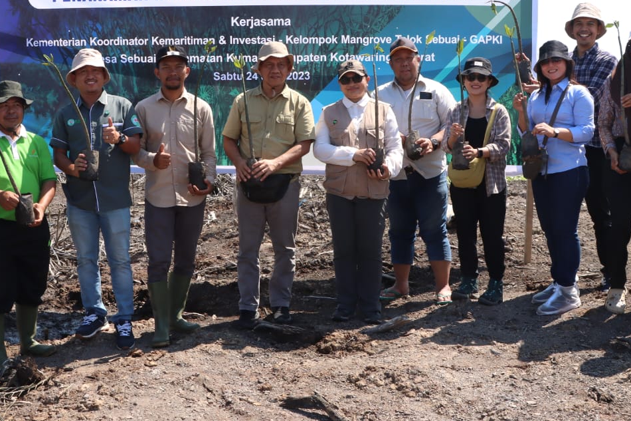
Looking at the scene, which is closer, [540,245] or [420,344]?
[420,344]

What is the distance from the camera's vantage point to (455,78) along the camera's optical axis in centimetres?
687

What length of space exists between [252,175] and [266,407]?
153 centimetres

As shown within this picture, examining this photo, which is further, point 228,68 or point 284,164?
point 228,68

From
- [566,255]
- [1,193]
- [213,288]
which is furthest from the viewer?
[213,288]

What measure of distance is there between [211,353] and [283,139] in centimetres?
141

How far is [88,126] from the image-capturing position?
5220 millimetres

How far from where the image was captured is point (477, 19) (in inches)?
270

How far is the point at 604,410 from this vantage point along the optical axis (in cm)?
420

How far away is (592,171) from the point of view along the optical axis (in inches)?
238

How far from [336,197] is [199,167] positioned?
94cm

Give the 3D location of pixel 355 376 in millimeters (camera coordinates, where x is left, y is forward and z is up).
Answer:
(-219, 4628, -906)

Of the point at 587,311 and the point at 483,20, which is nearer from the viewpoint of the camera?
the point at 587,311

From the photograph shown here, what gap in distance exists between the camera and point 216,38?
270 inches

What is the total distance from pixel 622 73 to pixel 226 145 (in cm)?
255

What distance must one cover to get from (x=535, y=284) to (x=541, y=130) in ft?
5.28

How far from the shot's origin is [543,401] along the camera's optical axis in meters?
4.30

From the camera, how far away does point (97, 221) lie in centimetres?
538

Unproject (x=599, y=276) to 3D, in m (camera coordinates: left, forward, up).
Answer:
(-2.25, 6.75, -0.52)

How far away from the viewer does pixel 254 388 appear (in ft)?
15.0

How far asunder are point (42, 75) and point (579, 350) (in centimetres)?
463

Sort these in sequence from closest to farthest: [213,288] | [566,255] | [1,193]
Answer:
[1,193], [566,255], [213,288]

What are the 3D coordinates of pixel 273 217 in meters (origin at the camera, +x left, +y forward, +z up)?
(0.27, 5.45, -0.04)
